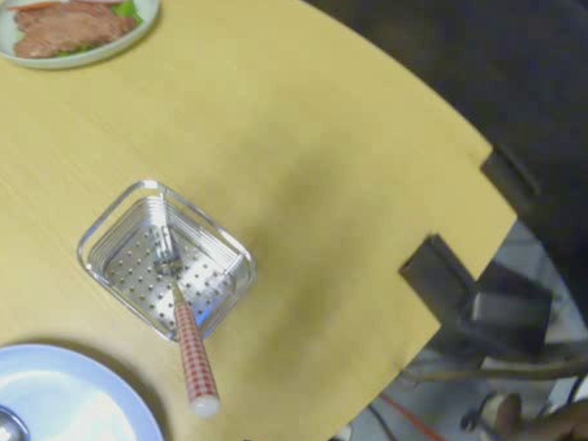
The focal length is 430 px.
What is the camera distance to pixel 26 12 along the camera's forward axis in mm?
405

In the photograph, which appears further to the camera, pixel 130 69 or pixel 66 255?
pixel 130 69

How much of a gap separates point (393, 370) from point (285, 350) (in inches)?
3.97

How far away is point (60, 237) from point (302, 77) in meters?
0.32

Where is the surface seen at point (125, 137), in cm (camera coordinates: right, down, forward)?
(-15.2, -9.5, 37.5)

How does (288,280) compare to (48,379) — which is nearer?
(48,379)

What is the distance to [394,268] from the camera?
15.10 inches

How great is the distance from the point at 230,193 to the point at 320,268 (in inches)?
4.27

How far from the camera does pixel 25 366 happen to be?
26.4cm

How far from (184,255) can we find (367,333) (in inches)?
6.90

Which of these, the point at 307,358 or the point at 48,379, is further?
the point at 307,358

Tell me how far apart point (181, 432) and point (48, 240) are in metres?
0.22

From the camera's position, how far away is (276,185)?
390 mm

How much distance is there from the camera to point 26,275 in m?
0.30

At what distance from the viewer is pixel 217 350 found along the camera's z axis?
32.6cm

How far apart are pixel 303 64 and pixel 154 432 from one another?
443 mm

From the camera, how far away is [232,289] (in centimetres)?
34.2

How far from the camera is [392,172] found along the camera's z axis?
42.1cm

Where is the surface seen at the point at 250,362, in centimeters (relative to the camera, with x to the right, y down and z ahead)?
(-3.1, 13.1, 32.8)

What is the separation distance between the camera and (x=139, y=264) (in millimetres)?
328

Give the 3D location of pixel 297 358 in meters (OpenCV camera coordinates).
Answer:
(0.007, 0.128, 0.338)
